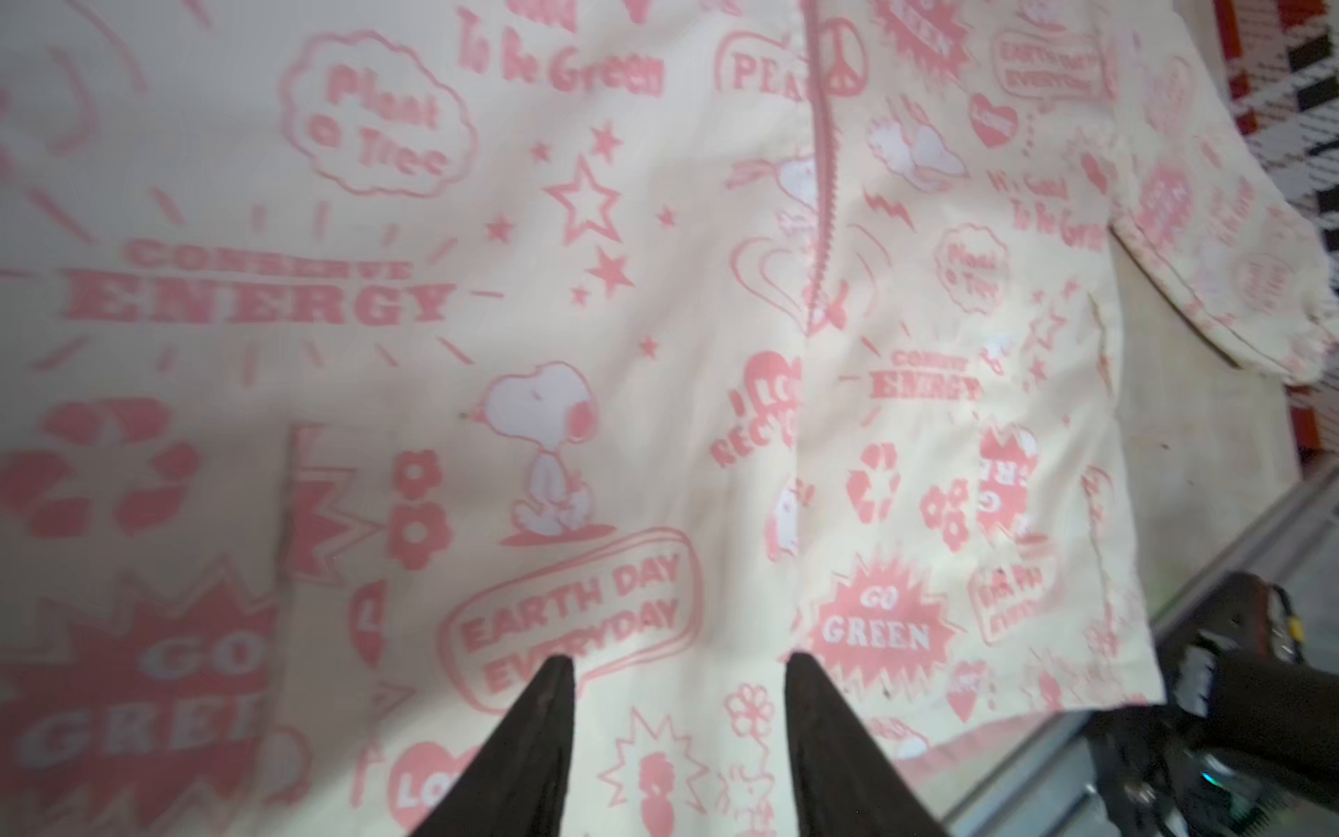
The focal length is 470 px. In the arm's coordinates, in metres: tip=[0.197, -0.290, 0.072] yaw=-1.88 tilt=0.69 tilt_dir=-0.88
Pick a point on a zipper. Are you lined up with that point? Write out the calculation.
Zipper: pixel (825, 141)
Where the gripper would land if lowered vertically: (607, 607)
Offset right in the picture ≈ 0.082 m
Offset up in the picture ≈ 0.155 m
Picture right, in the arm's axes = (cos(yaw), sin(yaw)) = (cos(-1.88), sin(-1.88)) = (-0.304, -0.953)
Picture up, in the arm's axes = (-sin(yaw), cos(yaw)) = (0.953, -0.304)
Move = offset right × picture right + offset up × picture up = 0.082 × (-0.304, -0.953) + 0.155 × (0.953, -0.304) = (0.123, -0.125) m
New position = tip + move = (0.197, -0.290) + (0.123, -0.125) = (0.320, -0.415) m
Distance to move = √(0.123² + (-0.125)²) = 0.175 m
Lined up (within 0.02 m)? 0.175 ≥ 0.02, so no
